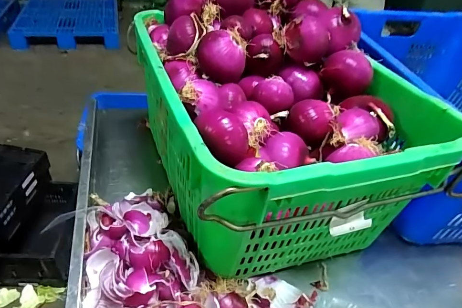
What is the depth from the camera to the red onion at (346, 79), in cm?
63.1
